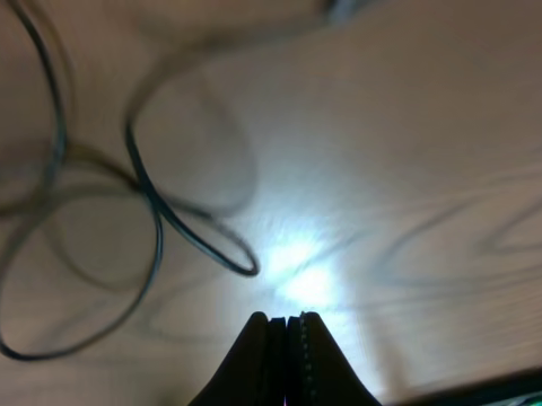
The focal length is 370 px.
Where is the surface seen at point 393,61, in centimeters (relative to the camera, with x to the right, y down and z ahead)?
(8.5, -9.9, 25.1)

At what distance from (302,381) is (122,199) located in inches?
9.66

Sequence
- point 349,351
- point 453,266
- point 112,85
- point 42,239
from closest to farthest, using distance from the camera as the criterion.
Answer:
point 112,85 < point 42,239 < point 453,266 < point 349,351

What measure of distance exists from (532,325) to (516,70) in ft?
0.789

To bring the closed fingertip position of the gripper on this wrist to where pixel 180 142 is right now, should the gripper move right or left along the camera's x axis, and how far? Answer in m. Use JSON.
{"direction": "left", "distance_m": 0.068}

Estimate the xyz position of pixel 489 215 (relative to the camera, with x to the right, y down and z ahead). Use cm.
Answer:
(18.2, 1.1, 29.6)

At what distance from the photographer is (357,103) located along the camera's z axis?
260mm

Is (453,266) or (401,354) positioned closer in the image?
(453,266)

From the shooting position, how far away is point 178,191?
0.908 feet

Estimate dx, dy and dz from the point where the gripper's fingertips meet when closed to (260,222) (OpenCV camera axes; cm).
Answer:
(-1.1, -1.8, 19.4)

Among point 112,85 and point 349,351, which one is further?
point 349,351

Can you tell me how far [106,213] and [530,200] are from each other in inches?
13.32

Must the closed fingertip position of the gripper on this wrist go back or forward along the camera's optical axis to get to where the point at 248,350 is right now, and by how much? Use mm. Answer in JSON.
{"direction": "back", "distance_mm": 24}

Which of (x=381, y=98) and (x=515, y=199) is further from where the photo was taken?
(x=515, y=199)

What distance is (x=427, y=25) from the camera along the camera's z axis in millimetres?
244

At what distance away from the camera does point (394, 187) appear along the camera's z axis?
0.931ft

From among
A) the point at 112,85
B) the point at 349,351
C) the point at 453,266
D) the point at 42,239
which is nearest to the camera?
the point at 112,85

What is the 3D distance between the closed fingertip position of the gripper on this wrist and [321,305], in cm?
23.3

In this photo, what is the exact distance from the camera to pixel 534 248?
1.012 ft

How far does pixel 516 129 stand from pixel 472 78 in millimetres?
56

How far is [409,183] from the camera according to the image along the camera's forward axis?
283mm

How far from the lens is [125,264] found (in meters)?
0.296

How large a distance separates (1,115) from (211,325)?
0.726 ft

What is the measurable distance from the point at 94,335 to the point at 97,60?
223mm

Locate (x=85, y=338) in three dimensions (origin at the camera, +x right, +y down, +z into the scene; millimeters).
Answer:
(-159, 117, 319)

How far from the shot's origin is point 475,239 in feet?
0.993

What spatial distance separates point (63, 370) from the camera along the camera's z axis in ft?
1.082
